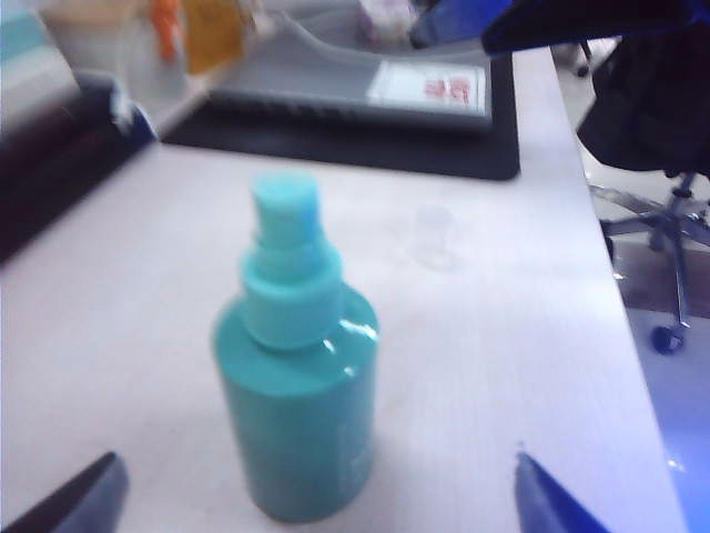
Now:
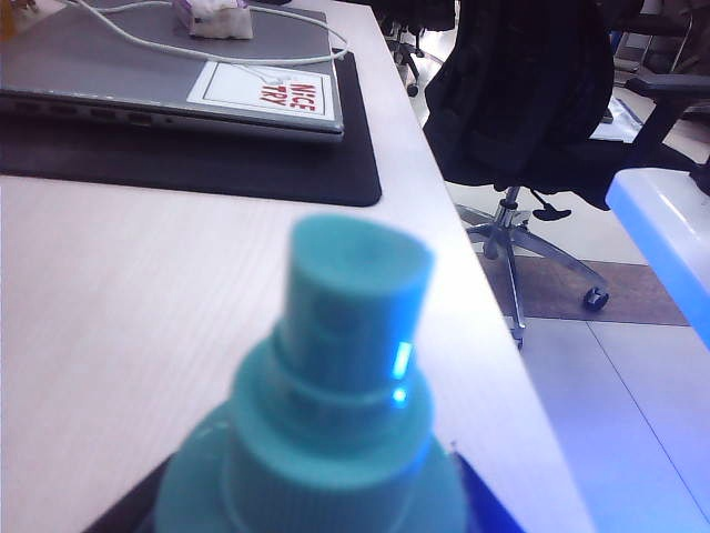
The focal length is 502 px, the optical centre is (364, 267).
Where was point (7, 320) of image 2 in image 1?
[250, 247]
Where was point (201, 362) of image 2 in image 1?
[369, 284]
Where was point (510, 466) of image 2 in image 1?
[598, 380]
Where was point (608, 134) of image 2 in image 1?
out of view
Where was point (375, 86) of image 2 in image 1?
[528, 74]
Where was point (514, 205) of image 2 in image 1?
[686, 194]
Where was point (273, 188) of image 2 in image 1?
[428, 165]
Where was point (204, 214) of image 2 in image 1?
[374, 184]
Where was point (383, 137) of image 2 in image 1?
[529, 121]
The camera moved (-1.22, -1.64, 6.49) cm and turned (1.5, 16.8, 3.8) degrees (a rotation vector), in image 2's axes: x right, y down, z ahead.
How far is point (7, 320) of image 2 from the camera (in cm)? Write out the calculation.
Same point in image 1: (250, 247)
Lens distortion: small
Corrected for the turn = (250, 247) rotated by (-1.5, -16.8, -3.8) degrees = (78, 272)
Disparity in x = 78 - 7 = 71 px
Pixels from centre = 78 - 364 = -286 px
Depth = (focal length × move right - pixels from centre × move ahead) / disparity = (502 × (-1.22) - (-286) × 6.49) / 71 = (-612.44 - (-1856.14)) / 71 = 1243.7 / 71 = 17.5 cm
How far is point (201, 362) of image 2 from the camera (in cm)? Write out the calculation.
Same point in image 1: (369, 284)
Lens distortion: small
Corrected for the turn = (369, 284) rotated by (-1.5, -16.8, -3.8) degrees = (220, 303)
Disparity in y = 303 - 362 = -59 px
Pixels from centre = 303 - 267 = 36 px
Depth = (focal length × move down - pixels from centre × move ahead) / disparity = (502 × (-1.64) - 36 × 6.49) / (-59) = (-823.28 - 233.64) / (-59) = -1056.92 / (-59) = 17.9 cm
